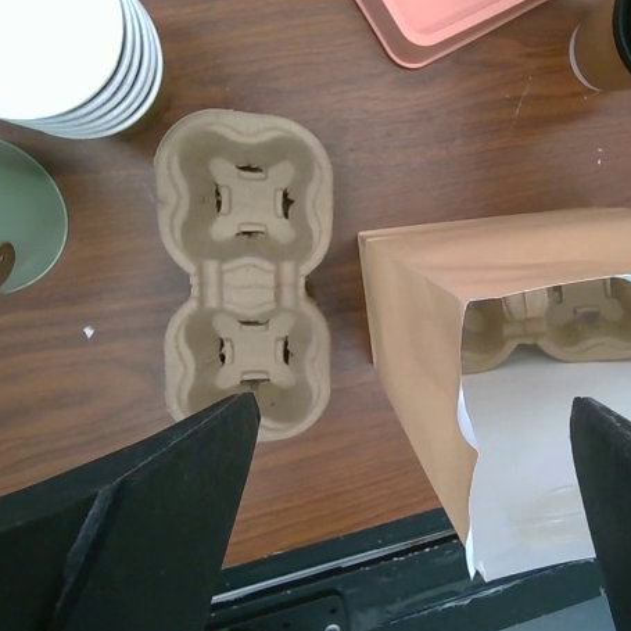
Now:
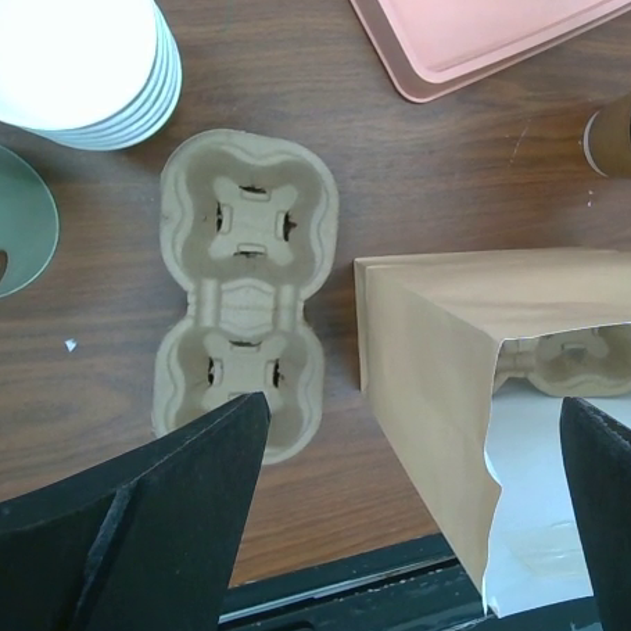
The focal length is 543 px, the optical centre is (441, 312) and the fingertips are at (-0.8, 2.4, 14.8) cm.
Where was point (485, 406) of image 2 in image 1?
[458, 369]
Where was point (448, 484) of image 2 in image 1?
[438, 452]
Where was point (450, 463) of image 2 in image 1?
[437, 431]
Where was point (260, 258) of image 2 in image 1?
[261, 237]
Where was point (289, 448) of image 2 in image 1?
[300, 423]
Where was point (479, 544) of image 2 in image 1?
[464, 510]
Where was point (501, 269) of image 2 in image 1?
[500, 234]
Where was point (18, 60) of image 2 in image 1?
out of view
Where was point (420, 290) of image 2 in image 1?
[404, 257]
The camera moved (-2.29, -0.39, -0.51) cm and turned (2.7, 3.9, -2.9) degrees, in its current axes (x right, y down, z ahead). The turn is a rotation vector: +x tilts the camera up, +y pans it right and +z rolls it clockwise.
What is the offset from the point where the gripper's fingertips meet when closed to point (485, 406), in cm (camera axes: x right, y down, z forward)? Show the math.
In image 1: (458, 369)
Lens distortion: small
Corrected for the turn = (458, 369) rotated by (-2.7, -3.9, 2.9) degrees = (417, 395)
Shift in x = 417 - 485 = -68 px
Pixels from centre = 417 - 441 = -24 px
Depth = (focal length × move right - pixels from centre × move ahead) / shift = (543 × (-2.29) - (-24) × (-0.51)) / (-68) = (-1243.47 - 12.24) / (-68) = -1255.71 / (-68) = 18.5 cm
Right of the camera = (x - centre x) × depth / focal length = (485 - 441) × 18.5 / 543 = 1.5 cm
Down from the camera = (y - centre y) × depth / focal length = (406 - 312) × 18.5 / 543 = 3.2 cm
From the fingertips = (right, down, depth) - fingertips = (1.5, 3.2, 18.5) - (-0.8, 2.4, 14.8) = (2.3, 0.8, 3.7) cm
Is that point where the fingertips would close? no
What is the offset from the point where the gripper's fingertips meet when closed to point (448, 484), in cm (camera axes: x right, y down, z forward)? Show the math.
In image 1: (438, 452)
Lens distortion: small
Corrected for the turn = (438, 452) rotated by (-2.7, -3.9, 2.9) degrees = (393, 479)
Shift in x = 393 - 448 = -55 px
Pixels from centre = 393 - 441 = -48 px
Depth = (focal length × move right - pixels from centre × move ahead) / shift = (543 × (-2.29) - (-48) × (-0.51)) / (-55) = (-1243.47 - 24.48) / (-55) = -1267.95 / (-55) = 23.1 cm
Right of the camera = (x - centre x) × depth / focal length = (448 - 441) × 23.1 / 543 = 0.3 cm
Down from the camera = (y - centre y) × depth / focal length = (484 - 312) × 23.1 / 543 = 7.3 cm
From the fingertips = (right, down, depth) - fingertips = (0.3, 7.3, 23.1) - (-0.8, 2.4, 14.8) = (1.1, 4.9, 8.3) cm
Is that point where the fingertips would close? no
